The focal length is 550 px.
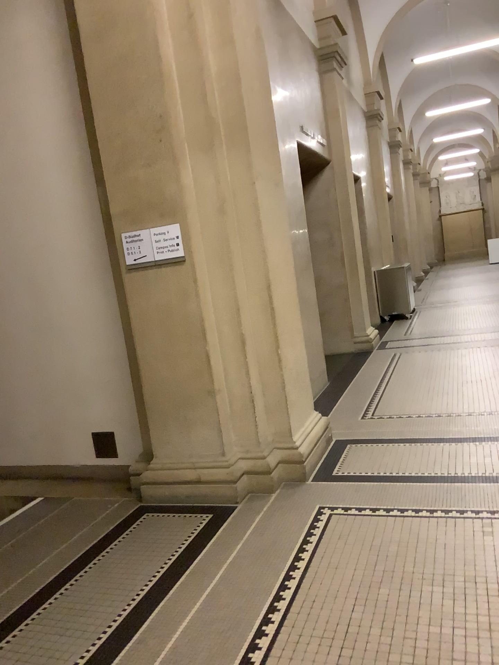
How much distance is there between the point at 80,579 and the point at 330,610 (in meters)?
1.34

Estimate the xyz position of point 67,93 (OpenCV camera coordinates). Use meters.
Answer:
(-1.29, -1.67, 3.91)

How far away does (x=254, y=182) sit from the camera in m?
3.70

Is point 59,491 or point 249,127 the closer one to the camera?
point 249,127

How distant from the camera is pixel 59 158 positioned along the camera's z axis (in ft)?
13.2

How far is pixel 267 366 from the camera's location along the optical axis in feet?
12.5

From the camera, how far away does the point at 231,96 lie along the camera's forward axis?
3.62 metres

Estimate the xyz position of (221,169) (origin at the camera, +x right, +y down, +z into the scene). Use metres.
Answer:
(-0.19, -1.04, 3.58)

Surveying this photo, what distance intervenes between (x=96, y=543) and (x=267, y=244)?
2.14 m

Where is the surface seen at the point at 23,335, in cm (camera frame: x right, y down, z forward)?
(-181, 4, 443)

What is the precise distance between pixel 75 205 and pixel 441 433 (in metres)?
3.21

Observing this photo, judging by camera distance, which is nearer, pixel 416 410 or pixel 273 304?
pixel 273 304

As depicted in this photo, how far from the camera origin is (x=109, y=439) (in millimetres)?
4273

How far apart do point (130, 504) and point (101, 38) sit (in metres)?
3.01

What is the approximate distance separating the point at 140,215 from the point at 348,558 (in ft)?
7.65

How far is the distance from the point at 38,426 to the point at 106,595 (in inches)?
84.9

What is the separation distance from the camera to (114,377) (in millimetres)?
4164

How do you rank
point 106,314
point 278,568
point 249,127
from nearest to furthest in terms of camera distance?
1. point 278,568
2. point 249,127
3. point 106,314

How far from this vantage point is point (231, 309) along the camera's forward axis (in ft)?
12.1

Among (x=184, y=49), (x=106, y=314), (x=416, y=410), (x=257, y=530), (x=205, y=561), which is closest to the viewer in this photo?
(x=205, y=561)

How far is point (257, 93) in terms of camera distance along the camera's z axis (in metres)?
3.89

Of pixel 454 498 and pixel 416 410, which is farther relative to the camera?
pixel 416 410

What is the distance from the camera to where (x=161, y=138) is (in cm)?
345
